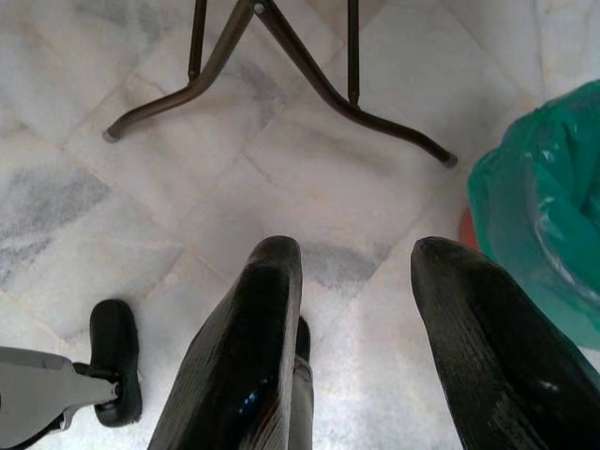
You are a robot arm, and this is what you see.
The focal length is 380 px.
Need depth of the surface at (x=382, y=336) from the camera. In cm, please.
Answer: 62.6 cm
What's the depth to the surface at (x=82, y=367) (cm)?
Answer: 51.2 cm
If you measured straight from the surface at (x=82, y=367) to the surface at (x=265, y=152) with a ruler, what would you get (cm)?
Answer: 43.7 cm
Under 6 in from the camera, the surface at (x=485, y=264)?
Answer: yes
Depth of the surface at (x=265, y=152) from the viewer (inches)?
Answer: 26.9 in
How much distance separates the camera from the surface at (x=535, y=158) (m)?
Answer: 0.404 m
